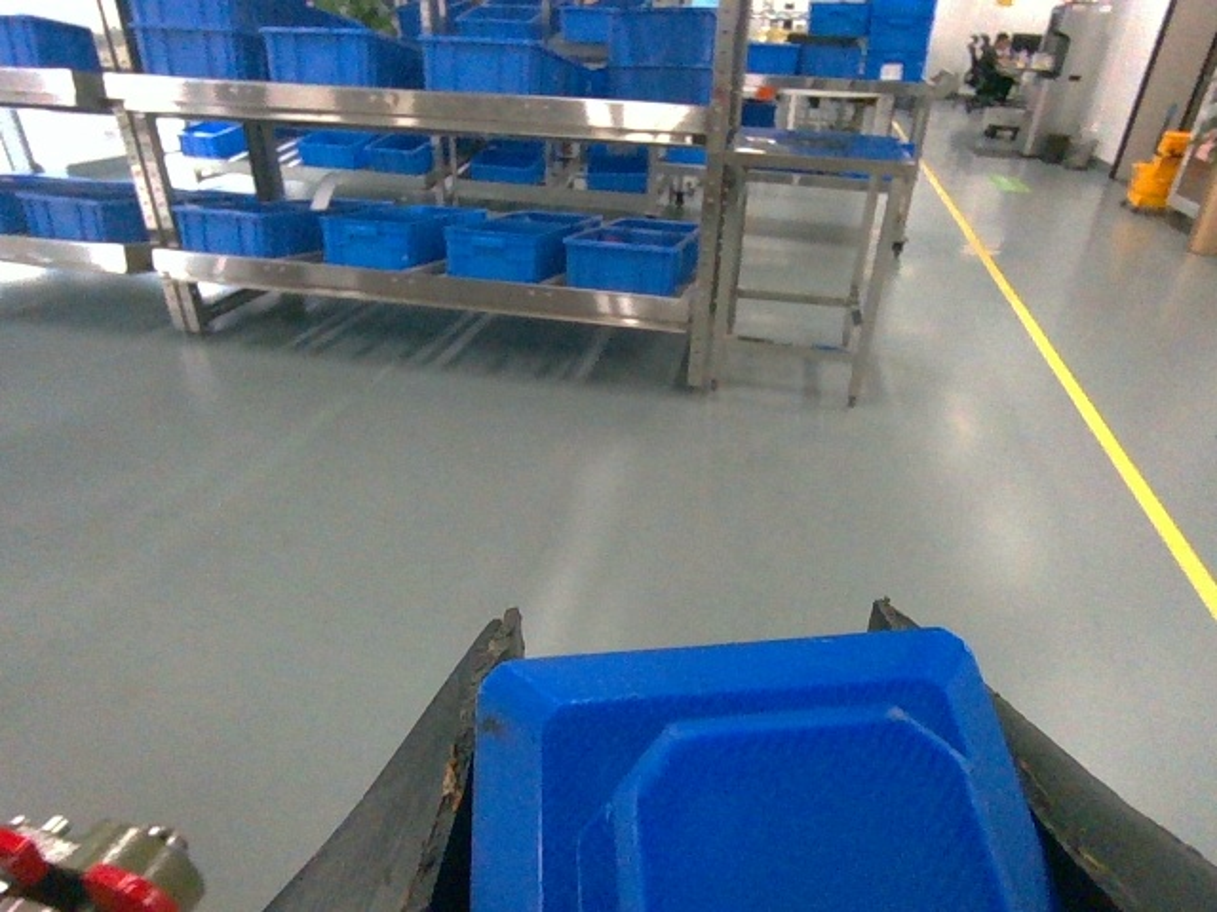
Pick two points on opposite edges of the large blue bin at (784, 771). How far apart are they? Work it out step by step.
Actual size ≈ 4.7 cm
Opposite edges: (474, 771), (1014, 771)
Apparent size = 1014 − 474 = 540 px
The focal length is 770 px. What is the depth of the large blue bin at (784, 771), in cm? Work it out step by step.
Depth = focal length × actual size ÷ apparent size = 770 × 4.7 ÷ 540 = 6.7 cm
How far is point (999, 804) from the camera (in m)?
0.063
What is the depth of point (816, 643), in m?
0.071
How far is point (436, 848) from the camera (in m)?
0.062
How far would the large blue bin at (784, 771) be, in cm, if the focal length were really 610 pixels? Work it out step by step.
Depth = focal length × actual size ÷ apparent size = 610 × 4.7 ÷ 540 = 5.3 cm
